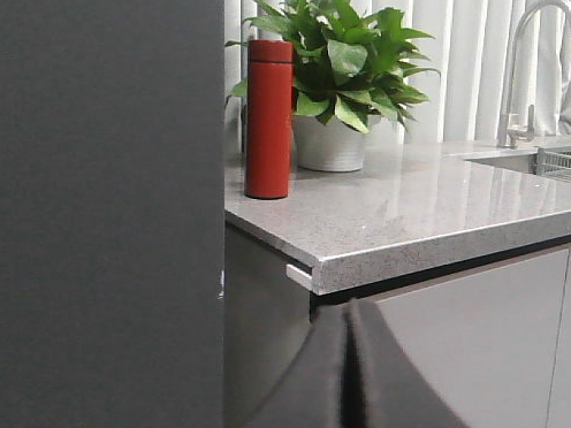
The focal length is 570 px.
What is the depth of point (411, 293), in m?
0.764
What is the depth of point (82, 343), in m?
0.446
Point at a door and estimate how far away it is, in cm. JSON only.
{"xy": [92, 199], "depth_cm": 43.3}
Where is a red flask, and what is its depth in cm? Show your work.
Location: (269, 121)
Edge pixels: (247, 119), (292, 120)
Size in pixels = sqrt((292 - 247)^2 + (120 - 119)^2) = 45 px
True size ≈ 7.3 cm
Distance from the camera = focal length * true size / size in pixels = 570 * 7.3 / 45 = 92.5 cm
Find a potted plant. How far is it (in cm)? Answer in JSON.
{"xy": [339, 73], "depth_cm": 108.1}
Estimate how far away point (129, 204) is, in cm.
45.2
